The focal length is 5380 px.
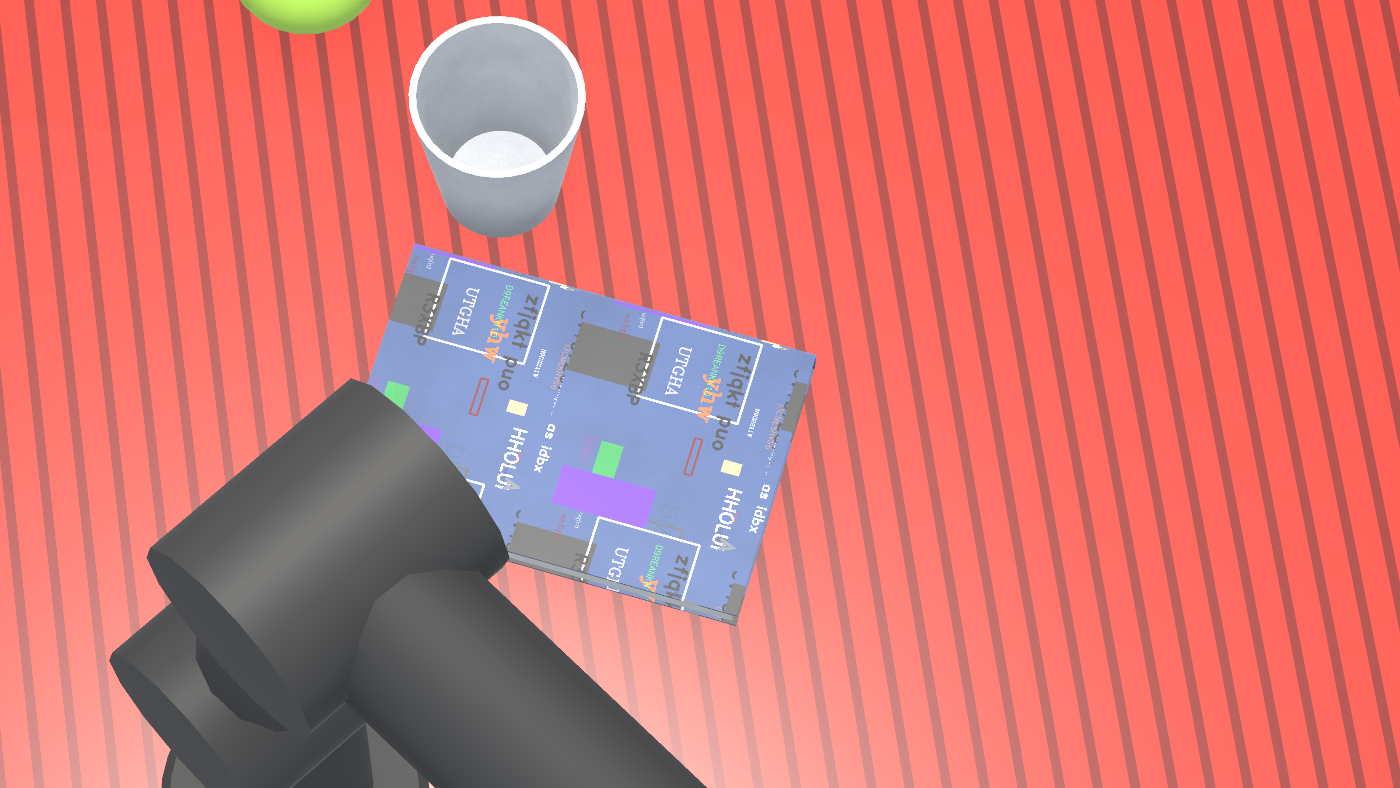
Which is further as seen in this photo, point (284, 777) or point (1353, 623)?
point (1353, 623)

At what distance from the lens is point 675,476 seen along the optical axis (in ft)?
7.27

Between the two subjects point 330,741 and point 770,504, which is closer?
point 330,741

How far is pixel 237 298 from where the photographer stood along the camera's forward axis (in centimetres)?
225.3

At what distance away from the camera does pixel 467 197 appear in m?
2.22

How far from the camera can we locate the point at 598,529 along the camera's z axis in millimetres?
2206

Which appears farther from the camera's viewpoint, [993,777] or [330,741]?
[993,777]

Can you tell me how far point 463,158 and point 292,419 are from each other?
136mm

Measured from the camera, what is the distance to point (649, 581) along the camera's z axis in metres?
2.20

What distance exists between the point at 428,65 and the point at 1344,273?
1.303 feet

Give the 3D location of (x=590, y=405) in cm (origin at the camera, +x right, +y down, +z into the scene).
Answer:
(-4.5, 0.5, 222.5)

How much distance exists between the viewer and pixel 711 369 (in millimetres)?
2232

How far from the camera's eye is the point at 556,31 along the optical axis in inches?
90.58

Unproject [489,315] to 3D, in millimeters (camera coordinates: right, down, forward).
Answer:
(-88, -33, 2239)

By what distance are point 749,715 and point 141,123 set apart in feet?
1.20

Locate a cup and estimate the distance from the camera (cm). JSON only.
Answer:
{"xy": [498, 121], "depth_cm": 227.2}

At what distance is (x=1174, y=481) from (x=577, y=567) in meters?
0.25

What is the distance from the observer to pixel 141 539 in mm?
2214
